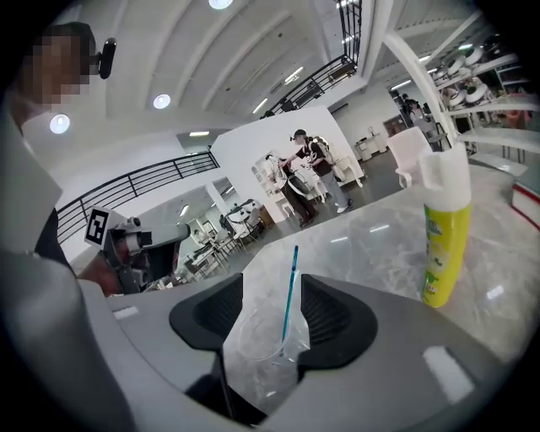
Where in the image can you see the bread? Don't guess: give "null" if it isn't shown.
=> null
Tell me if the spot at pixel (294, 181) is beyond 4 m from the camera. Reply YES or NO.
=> NO
